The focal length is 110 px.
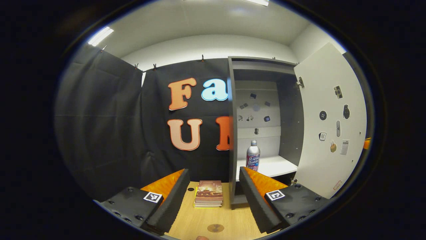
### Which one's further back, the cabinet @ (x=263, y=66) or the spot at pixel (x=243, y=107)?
the spot at pixel (x=243, y=107)

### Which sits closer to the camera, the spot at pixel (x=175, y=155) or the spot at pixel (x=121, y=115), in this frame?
the spot at pixel (x=121, y=115)

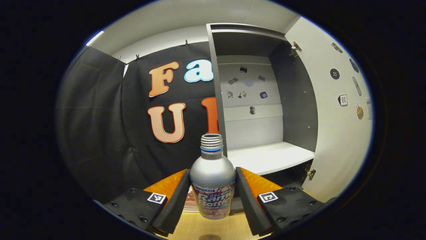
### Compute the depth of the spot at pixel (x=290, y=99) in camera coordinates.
roughly 17.0 inches

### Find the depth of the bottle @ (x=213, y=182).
roughly 4.2 inches

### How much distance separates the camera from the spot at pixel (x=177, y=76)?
roughly 29.4 inches

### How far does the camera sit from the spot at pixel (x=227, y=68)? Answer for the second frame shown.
roughly 21.8 inches

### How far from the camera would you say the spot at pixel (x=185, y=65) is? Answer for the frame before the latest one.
roughly 37.4 inches

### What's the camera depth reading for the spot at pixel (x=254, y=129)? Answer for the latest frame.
roughly 21.7 inches

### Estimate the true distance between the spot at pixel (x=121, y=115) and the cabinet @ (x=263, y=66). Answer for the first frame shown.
roughly 42.9 inches

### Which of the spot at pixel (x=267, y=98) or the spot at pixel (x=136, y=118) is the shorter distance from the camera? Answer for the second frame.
the spot at pixel (x=267, y=98)

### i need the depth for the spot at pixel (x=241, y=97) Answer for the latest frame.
roughly 21.8 inches

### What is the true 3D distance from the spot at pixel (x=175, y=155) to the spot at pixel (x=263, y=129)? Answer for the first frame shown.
roughly 32.8 inches

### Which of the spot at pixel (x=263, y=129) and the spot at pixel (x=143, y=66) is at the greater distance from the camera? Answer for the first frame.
the spot at pixel (x=143, y=66)

